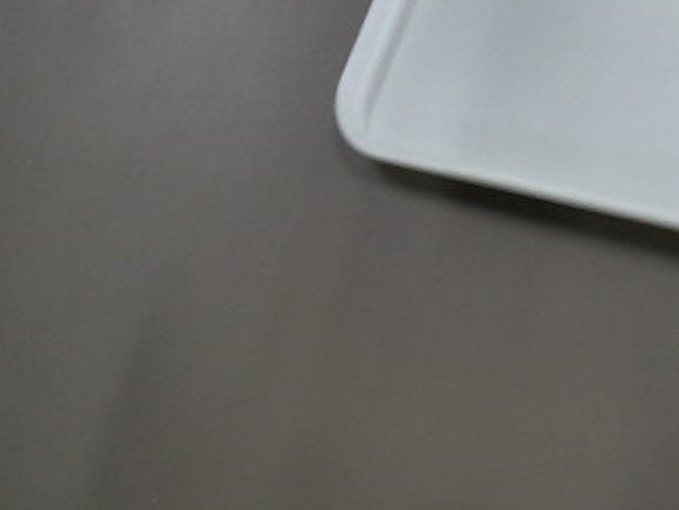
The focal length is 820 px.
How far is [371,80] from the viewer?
0.392 m

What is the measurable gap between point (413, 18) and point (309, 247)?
0.122m

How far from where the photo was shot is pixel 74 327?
0.432m

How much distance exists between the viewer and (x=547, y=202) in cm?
33.8

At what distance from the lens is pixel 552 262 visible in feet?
1.080

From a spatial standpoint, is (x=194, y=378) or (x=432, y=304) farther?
(x=194, y=378)

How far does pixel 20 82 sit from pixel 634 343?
1.279 feet

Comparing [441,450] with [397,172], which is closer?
[441,450]

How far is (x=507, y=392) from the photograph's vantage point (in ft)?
1.053

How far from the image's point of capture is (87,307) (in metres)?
0.433

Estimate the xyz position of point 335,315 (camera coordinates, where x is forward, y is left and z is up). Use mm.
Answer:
(367, 1, -27)

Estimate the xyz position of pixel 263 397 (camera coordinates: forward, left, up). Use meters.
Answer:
(0.370, 0.034, -0.065)

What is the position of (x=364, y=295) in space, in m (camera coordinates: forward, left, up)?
(0.363, -0.011, -0.018)

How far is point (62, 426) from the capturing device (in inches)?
16.38

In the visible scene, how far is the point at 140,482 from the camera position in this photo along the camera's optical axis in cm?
38.5

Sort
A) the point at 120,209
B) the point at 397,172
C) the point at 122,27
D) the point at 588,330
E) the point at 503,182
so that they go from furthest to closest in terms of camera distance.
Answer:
the point at 122,27 > the point at 120,209 > the point at 397,172 > the point at 503,182 > the point at 588,330

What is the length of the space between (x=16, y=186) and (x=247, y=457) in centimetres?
22.5

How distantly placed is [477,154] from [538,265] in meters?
0.060

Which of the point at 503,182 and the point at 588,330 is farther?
the point at 503,182

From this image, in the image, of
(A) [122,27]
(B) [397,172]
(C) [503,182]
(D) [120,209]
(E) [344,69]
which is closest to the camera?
(C) [503,182]

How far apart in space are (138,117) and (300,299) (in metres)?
0.153

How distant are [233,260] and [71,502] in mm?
139

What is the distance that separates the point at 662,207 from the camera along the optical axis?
0.314m
